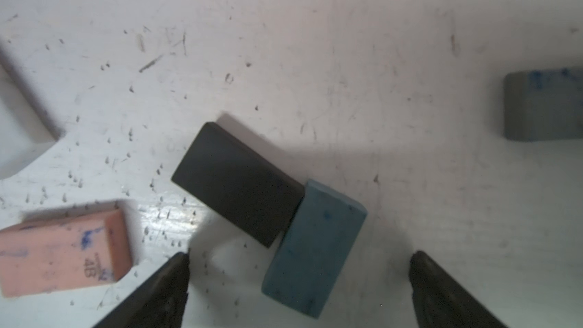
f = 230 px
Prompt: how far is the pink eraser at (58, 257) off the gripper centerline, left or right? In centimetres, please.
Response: For the pink eraser at (58, 257): 9.2 cm left.

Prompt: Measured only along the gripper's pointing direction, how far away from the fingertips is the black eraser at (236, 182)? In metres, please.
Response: It's 0.008 m.

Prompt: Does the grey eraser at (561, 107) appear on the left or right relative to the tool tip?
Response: The grey eraser at (561, 107)? right.

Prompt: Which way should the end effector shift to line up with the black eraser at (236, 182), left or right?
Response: My answer: left.

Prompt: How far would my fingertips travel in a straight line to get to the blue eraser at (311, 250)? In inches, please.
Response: That's about 0.5 in.

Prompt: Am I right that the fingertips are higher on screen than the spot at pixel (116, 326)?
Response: Yes.

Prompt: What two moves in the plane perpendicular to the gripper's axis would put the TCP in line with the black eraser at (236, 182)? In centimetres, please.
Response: It's 2.5 cm left and 3.3 cm up in the gripper's frame.

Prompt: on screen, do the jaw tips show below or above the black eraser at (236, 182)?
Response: The jaw tips appear below the black eraser at (236, 182) in the picture.

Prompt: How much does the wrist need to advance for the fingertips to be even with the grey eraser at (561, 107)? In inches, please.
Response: Approx. 0.7 in.

